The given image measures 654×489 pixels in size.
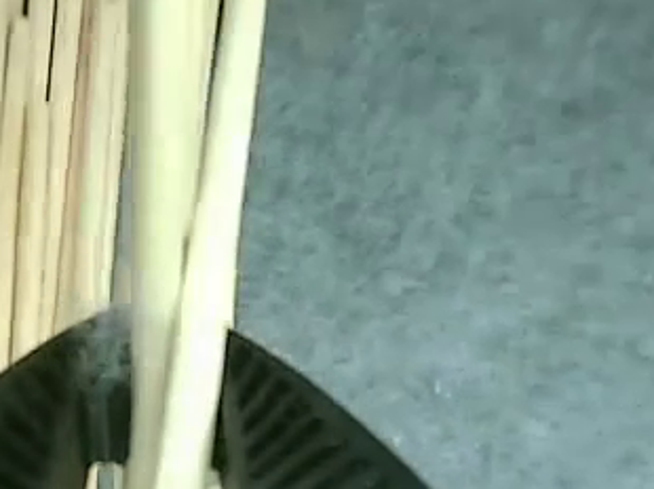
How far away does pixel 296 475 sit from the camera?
101mm

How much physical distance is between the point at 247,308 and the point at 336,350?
0.023 m

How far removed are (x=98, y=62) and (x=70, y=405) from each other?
0.110 meters

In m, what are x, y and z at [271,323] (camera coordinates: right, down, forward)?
(-0.013, 0.018, 0.221)

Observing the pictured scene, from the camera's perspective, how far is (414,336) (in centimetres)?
22.9

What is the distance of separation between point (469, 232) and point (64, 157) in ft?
0.314

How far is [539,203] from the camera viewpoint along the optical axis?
23.3cm

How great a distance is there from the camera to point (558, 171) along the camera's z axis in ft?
0.764

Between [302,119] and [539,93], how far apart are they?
0.057 m

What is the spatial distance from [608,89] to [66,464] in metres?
0.172

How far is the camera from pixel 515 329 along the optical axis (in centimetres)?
23.5

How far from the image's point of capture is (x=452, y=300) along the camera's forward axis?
0.756 ft

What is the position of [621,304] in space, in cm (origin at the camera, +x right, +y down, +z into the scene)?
(7.0, 1.4, 24.0)

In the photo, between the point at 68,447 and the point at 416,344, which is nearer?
the point at 68,447

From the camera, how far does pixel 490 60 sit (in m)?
0.227

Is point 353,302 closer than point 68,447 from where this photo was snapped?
No

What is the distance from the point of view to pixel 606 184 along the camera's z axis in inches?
9.28

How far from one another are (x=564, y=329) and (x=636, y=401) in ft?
0.083

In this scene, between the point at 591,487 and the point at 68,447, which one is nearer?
the point at 68,447

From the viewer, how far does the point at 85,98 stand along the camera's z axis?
202 mm

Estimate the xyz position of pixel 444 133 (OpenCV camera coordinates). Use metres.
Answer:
(0.027, -0.026, 0.226)
